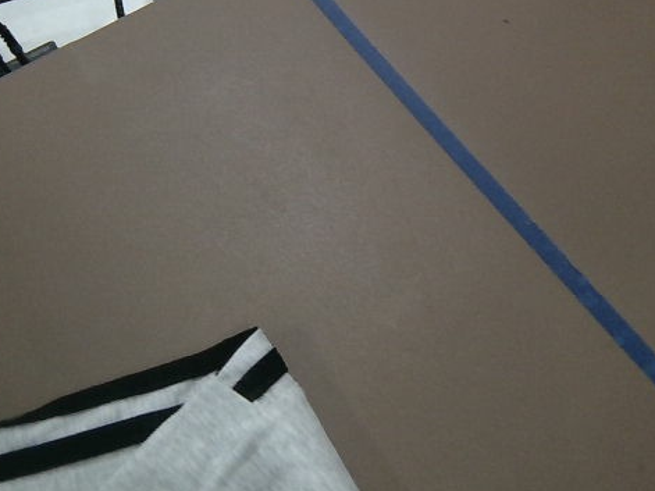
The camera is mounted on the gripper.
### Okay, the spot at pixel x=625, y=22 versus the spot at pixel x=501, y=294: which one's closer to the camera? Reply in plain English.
That would be the spot at pixel x=501, y=294.

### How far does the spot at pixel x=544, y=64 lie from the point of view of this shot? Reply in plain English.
That's 13.8 inches.

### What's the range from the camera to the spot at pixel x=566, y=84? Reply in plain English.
13.6 inches from the camera.

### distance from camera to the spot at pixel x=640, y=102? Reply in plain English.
About 13.2 inches.

